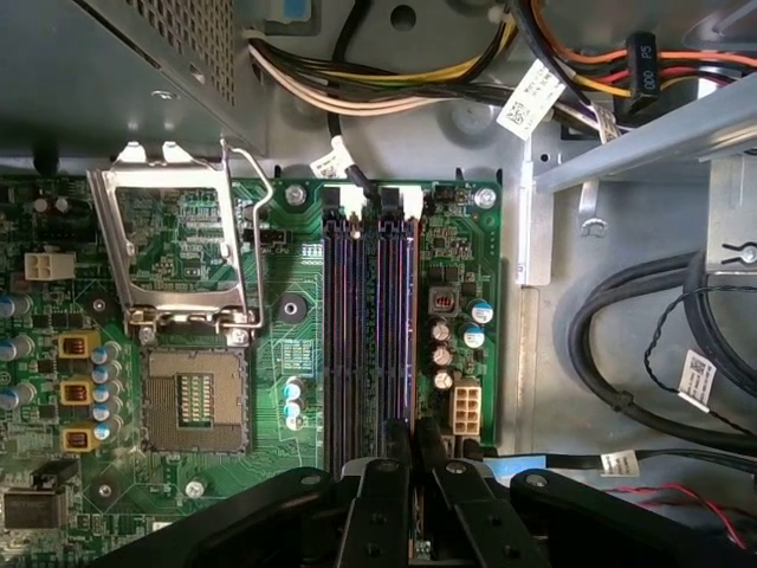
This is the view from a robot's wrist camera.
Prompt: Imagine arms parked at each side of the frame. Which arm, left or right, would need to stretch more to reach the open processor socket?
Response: right

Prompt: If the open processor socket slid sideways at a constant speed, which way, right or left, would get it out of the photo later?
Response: right

